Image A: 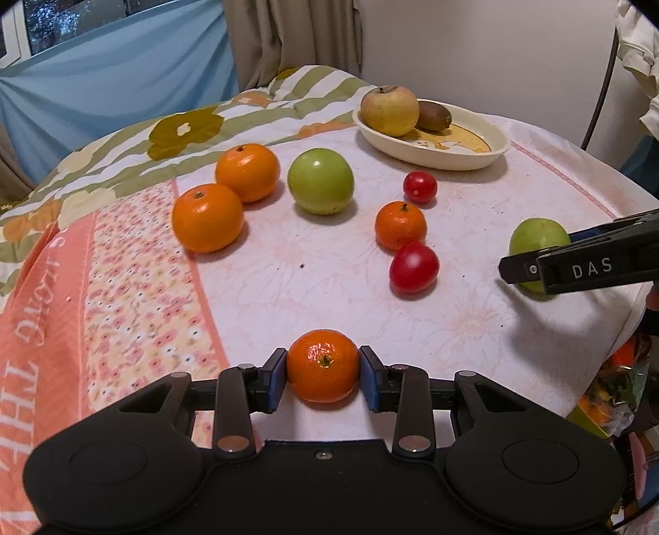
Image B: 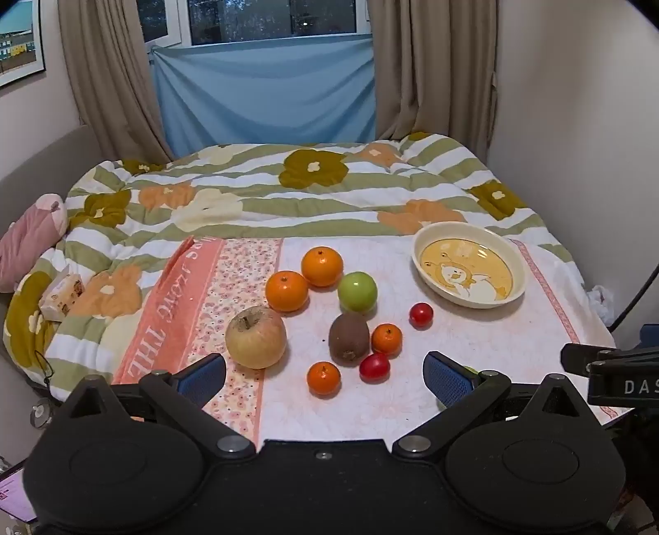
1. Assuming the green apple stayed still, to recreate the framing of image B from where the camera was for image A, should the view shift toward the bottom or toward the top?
Toward the top
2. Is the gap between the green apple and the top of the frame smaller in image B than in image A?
No
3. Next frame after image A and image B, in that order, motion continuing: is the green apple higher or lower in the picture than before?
Lower
